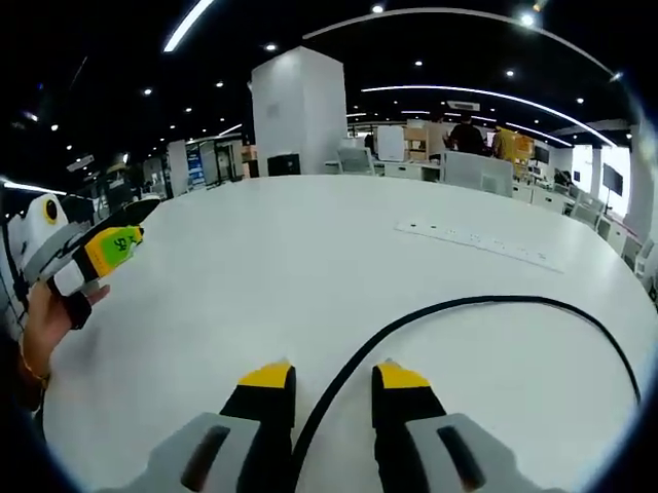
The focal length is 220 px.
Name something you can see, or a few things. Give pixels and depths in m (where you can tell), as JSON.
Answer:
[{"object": "broad white bench", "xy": [257, 267], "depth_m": 0.253}, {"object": "black cable", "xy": [463, 301]}, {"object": "flat white socket strip", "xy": [478, 243], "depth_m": 0.272}]

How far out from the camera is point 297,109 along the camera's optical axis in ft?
7.420

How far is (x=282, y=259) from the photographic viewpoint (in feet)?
0.876

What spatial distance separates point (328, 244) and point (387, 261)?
0.288 feet

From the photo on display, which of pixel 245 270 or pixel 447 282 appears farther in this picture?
pixel 245 270

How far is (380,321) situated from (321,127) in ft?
9.927

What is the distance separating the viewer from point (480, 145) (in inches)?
88.15

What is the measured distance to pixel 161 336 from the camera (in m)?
0.148

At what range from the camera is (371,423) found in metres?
0.093

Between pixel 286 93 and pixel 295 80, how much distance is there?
0.235 metres

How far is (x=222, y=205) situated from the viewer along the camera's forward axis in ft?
2.058

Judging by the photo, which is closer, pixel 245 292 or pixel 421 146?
pixel 245 292

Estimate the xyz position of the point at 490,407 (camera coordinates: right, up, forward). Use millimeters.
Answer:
(97, -90, 83)

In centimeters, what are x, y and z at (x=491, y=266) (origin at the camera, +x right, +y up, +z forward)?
(19.9, -0.7, 21.8)

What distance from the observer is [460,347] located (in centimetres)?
13.0

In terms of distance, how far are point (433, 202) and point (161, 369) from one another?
1.915ft

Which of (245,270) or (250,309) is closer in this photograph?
(250,309)

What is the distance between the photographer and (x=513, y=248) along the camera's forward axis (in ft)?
0.839
